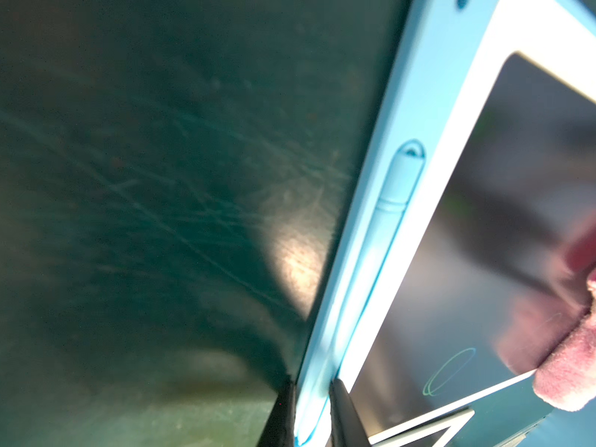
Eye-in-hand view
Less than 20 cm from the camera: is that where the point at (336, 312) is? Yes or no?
yes

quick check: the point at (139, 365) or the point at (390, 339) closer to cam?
point at (139, 365)

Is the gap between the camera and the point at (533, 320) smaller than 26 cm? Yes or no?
yes

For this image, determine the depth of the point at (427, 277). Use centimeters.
8.5

